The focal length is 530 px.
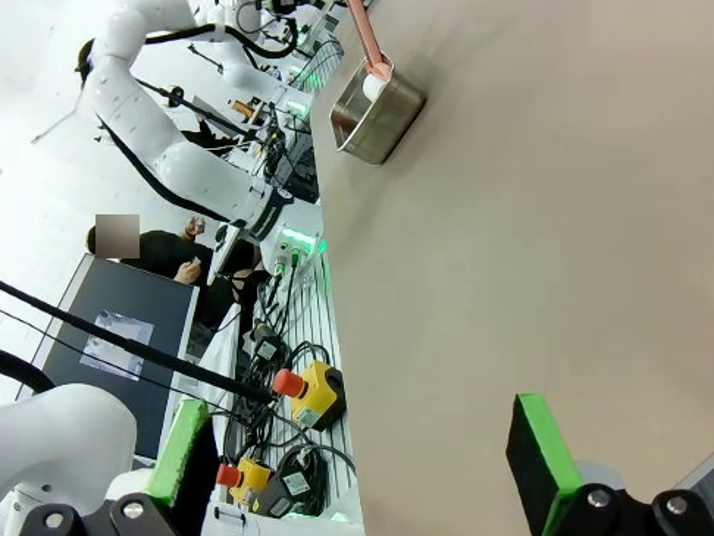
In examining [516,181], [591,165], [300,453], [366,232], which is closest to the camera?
[591,165]

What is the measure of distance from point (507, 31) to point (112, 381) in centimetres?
109.3

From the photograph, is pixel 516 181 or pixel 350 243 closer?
pixel 516 181

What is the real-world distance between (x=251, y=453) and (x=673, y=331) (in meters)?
0.943

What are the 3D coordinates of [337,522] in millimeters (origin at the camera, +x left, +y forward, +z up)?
(25, 583, -301)

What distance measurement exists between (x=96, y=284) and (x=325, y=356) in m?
0.806

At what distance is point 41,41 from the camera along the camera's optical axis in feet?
11.185

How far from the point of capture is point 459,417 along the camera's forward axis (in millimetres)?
333

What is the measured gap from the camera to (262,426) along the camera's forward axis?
1027mm

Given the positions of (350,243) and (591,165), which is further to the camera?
(350,243)

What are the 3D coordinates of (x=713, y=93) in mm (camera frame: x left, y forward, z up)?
(-203, 246, 101)

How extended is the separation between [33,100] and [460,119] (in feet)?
13.888

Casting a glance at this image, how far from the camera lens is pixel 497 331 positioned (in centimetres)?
33.7

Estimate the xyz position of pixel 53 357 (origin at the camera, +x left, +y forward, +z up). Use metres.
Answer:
(0.718, 1.109, -0.210)

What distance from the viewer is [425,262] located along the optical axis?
1.504 ft

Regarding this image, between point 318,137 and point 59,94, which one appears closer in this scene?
point 318,137

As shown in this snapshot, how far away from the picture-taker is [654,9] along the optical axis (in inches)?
12.37

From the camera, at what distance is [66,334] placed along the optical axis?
1.179 m

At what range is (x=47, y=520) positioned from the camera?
86 mm

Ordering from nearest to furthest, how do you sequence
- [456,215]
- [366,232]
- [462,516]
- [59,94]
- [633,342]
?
[633,342]
[462,516]
[456,215]
[366,232]
[59,94]

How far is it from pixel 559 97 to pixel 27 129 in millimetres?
4382

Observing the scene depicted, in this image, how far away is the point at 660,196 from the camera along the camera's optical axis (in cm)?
25.9

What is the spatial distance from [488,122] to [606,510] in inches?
16.56
